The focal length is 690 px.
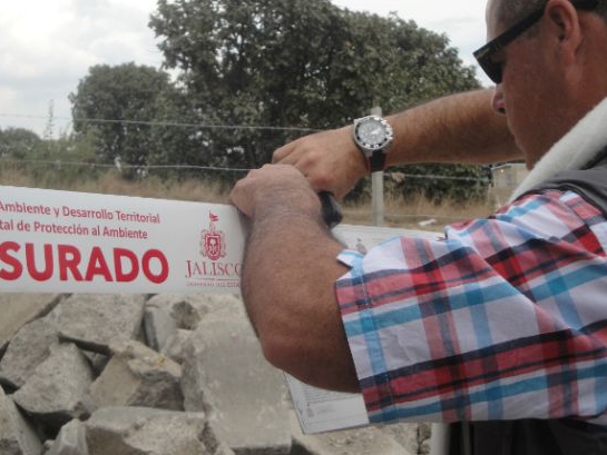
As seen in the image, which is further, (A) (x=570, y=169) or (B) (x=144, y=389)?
(B) (x=144, y=389)

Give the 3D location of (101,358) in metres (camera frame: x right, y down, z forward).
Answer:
(-1.23, 0.80, 4.23)

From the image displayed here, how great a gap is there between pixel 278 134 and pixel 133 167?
2920 millimetres

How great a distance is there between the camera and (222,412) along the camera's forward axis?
3.48m

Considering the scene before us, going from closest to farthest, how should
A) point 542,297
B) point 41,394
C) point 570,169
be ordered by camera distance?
point 542,297 < point 570,169 < point 41,394

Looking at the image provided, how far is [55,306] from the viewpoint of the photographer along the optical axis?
443 centimetres

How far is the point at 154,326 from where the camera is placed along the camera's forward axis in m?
4.46

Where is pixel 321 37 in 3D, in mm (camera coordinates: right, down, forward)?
(284, -3038, 11071)

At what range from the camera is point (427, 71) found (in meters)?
15.2

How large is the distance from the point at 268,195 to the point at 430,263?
1.86 ft

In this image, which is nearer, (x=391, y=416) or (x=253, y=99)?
(x=391, y=416)

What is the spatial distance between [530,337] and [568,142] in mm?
447

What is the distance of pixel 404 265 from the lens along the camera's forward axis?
3.72 feet

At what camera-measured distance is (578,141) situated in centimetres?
131

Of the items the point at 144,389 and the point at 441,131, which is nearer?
the point at 441,131

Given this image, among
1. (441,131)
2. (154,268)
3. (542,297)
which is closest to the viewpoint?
(542,297)

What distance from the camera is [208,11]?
418 inches

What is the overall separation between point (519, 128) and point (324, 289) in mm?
644

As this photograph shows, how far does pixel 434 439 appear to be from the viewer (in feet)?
5.00

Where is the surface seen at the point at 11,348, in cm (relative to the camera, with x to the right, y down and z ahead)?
(-174, 72, 411)

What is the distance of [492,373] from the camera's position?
1.10 meters

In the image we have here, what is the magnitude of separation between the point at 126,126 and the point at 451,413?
1120 cm

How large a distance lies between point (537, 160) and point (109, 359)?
10.4 ft
